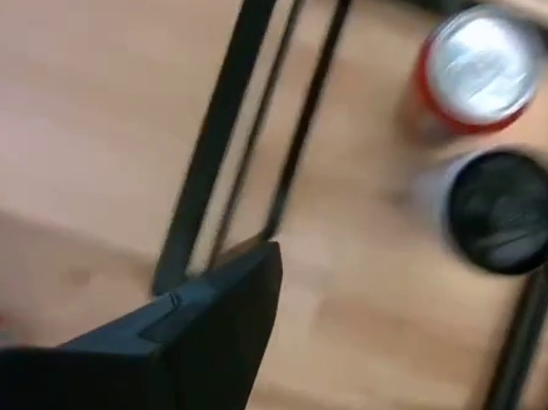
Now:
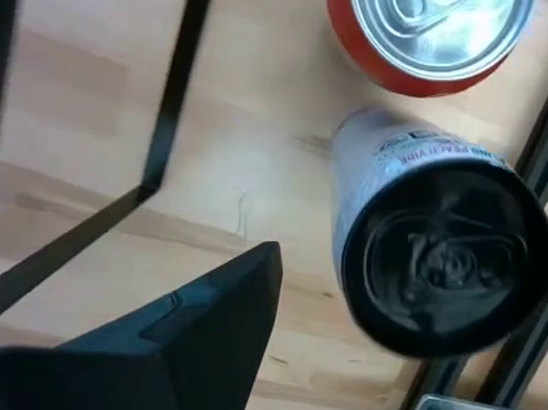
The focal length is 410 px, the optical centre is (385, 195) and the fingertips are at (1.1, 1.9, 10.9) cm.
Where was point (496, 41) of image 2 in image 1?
[518, 97]
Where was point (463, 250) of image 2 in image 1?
[512, 203]
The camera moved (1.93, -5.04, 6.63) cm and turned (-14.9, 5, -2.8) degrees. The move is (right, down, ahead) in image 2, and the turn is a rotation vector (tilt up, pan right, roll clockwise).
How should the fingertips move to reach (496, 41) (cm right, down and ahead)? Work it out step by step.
In image 1: (518, 97)
Lens distortion: small
Without the rotation = (518, 97) rotated by (14.9, -5, 2.8) degrees = (498, -15)
Disparity in y = -15 − 41 = -56 px
Pixels from centre = -15 − 195 = -210 px
Depth = (focal length × move down − pixels from centre × move ahead) / disparity = (410 × (-5.04) − (-210) × 6.63) / (-56) = (-2066.4 − (-1392.3)) / (-56) = -674.1 / (-56) = 12.0 cm
Right of the camera = (x − centre x) × depth / focal length = (496 − 385) × 12.0 / 410 = 3.2 cm
Down from the camera = (y − centre y) × depth / focal length = (41 − 195) × 12.0 / 410 = -4.5 cm
From the fingertips = (right, down, depth) − fingertips = (3.2, -4.5, 12.0) − (1.1, 1.9, 10.9) = (2.1, -6.4, 1.1) cm
Would the fingertips close on that exact spot? no
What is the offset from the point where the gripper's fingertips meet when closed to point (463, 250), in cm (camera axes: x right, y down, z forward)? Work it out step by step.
In image 1: (512, 203)
Lens distortion: small
Without the rotation = (512, 203) rotated by (14.9, -5, 2.8) degrees = (479, 101)
Disparity in y = 101 − 250 = -149 px
Pixels from centre = 101 − 195 = -94 px
Depth = (focal length × move down − pixels from centre × move ahead) / disparity = (410 × (-5.04) − (-94) × 6.63) / (-149) = (-2066.4 − (-623.22)) / (-149) = -1443.18 / (-149) = 9.7 cm
Right of the camera = (x − centre x) × depth / focal length = (463 − 385) × 9.7 / 410 = 1.8 cm
Down from the camera = (y − centre y) × depth / focal length = (250 − 195) × 9.7 / 410 = 1.3 cm
From the fingertips = (right, down, depth) − fingertips = (1.8, 1.3, 9.7) − (1.1, 1.9, 10.9) = (0.7, -0.6, -1.2) cm
Would the fingertips close on that exact spot? yes
